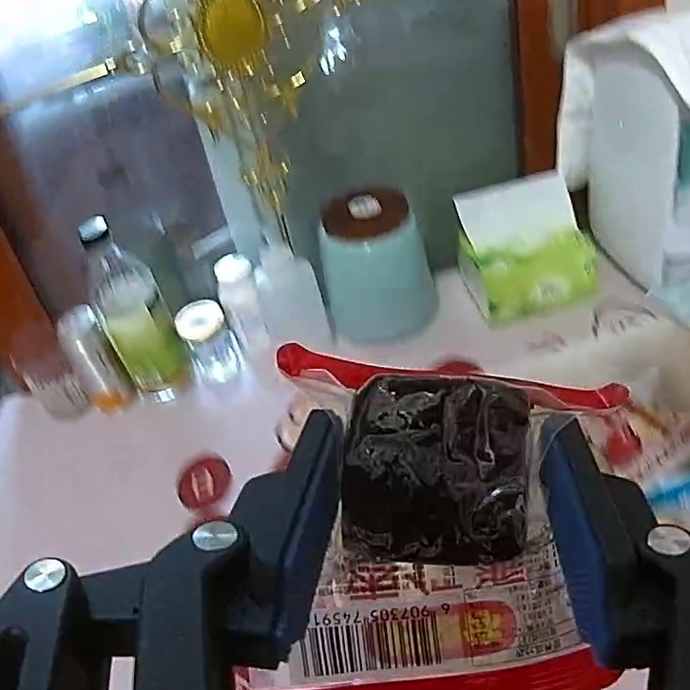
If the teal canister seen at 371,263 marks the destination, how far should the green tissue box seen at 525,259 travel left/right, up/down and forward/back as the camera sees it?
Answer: Left: 6.0 in, down: 0.2 in, back: 1.7 in
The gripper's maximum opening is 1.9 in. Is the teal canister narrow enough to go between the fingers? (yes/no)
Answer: No
